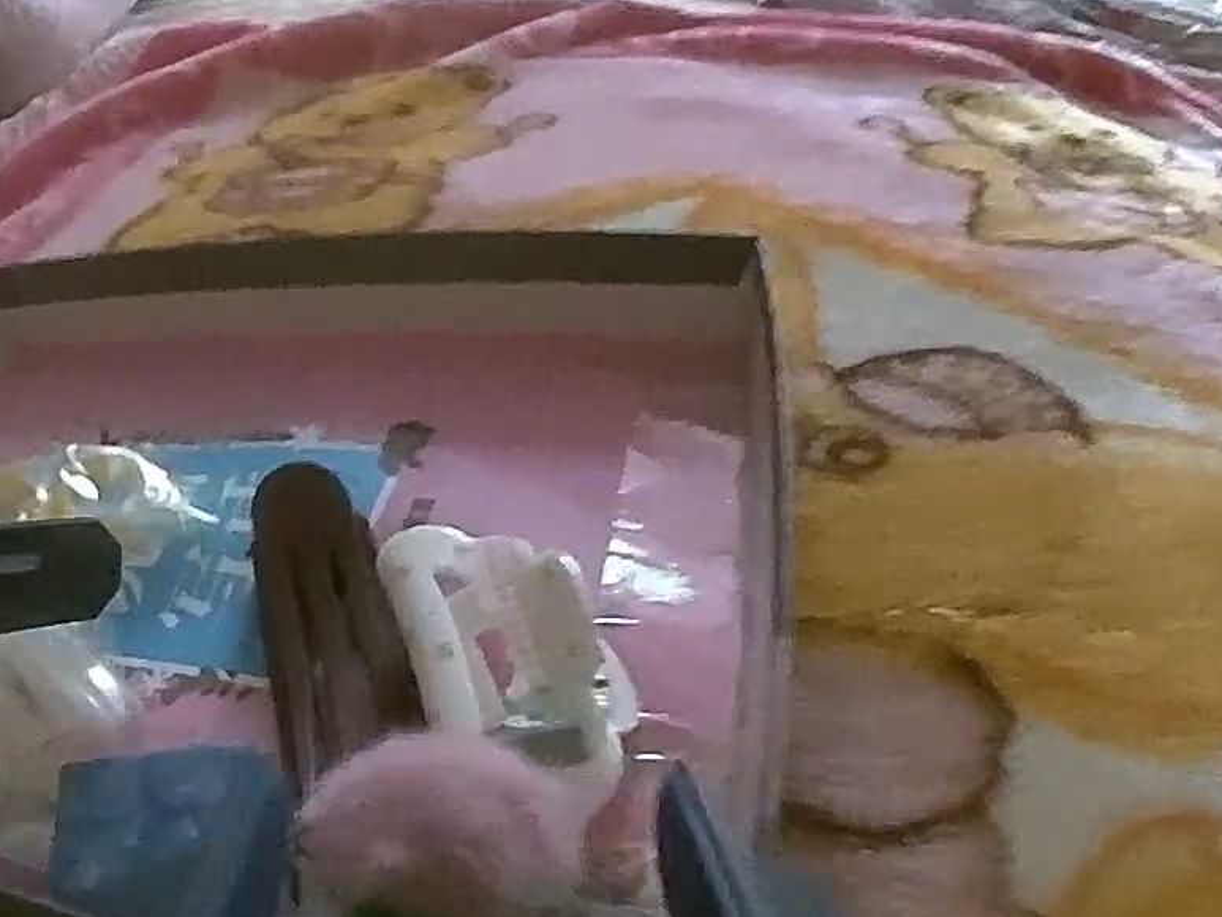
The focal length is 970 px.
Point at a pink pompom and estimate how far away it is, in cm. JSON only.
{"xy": [448, 830], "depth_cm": 12.8}
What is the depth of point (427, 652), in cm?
18.5
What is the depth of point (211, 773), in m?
0.17
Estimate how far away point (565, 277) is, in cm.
29.3
